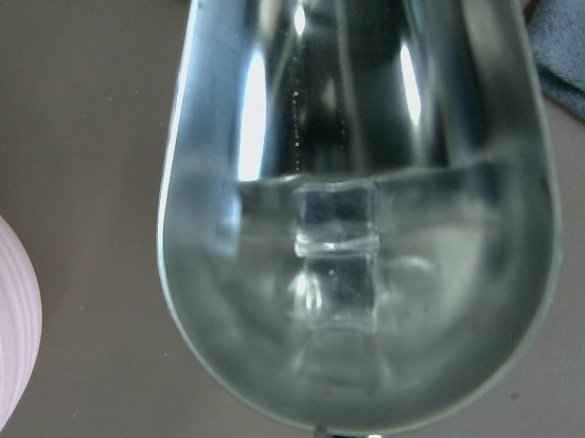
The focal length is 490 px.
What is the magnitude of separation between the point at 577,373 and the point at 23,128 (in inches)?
15.03

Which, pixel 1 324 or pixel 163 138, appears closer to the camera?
pixel 1 324

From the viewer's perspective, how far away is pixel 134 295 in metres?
0.323

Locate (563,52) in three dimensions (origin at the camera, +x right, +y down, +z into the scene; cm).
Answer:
(14.6, -9.0, 26.1)

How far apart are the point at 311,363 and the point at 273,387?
0.036ft

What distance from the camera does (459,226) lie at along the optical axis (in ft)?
0.454

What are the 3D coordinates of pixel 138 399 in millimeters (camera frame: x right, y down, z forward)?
(-105, 123, 334)

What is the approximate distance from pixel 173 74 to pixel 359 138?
7.61 inches

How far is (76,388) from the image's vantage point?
0.337 m

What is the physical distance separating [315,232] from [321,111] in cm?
3.4

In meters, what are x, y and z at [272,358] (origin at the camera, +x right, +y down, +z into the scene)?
(-0.005, 0.036, 0.125)

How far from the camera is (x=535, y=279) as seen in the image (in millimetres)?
135

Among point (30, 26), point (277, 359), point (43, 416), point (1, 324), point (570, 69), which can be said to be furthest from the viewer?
point (43, 416)

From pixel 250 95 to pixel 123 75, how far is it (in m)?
0.198

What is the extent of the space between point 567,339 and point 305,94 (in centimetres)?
25.9

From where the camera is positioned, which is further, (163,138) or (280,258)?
(163,138)

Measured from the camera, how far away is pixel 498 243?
0.446 feet

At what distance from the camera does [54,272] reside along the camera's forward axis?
1.066 feet

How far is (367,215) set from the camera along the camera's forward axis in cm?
13.9

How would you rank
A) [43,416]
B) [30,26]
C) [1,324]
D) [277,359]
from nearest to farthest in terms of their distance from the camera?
1. [277,359]
2. [1,324]
3. [30,26]
4. [43,416]

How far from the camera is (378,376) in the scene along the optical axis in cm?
12.1

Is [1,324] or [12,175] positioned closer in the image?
[1,324]

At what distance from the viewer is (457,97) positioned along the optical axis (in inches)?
5.54
